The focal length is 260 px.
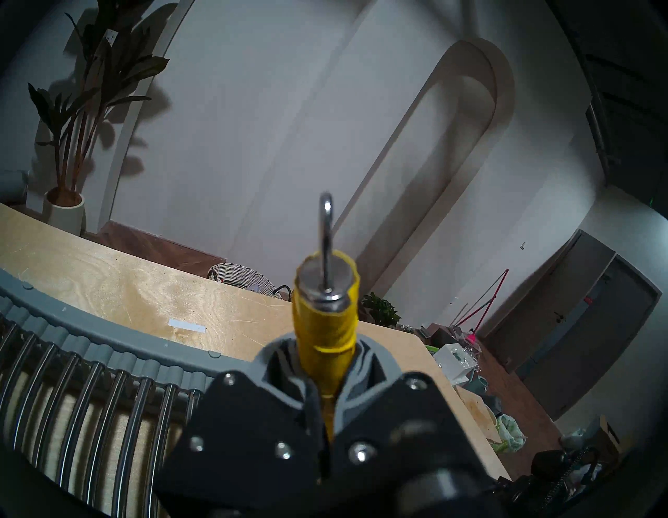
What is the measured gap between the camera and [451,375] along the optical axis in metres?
1.653

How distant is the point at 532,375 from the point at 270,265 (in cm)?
387.3

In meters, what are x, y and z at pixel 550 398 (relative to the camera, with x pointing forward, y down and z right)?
(2.750, 1.893, 2.979)

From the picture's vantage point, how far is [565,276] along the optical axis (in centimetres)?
303.0

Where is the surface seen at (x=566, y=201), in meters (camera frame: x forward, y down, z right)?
(2.705, -0.701, 2.989)

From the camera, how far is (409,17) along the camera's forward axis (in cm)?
113.3

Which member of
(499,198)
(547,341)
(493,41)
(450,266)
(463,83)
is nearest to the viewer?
(493,41)

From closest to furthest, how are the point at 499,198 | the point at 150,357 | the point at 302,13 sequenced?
the point at 150,357 < the point at 302,13 < the point at 499,198

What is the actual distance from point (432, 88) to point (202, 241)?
187.2cm

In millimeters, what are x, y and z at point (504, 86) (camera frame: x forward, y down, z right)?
(1588, -1266, 1301)

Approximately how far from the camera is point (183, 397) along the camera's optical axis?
16.1 centimetres

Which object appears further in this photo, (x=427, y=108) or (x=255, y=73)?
(x=427, y=108)

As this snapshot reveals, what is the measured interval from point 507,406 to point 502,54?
10.289 feet

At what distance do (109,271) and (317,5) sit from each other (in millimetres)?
1640

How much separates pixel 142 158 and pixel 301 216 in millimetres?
997

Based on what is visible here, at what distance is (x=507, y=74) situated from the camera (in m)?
1.492

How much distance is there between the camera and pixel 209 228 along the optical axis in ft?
5.435

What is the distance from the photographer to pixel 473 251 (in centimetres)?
226.7

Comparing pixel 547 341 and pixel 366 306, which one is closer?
pixel 366 306

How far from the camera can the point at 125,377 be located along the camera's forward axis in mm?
141

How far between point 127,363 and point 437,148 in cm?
212.0

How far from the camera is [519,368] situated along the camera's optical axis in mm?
3227
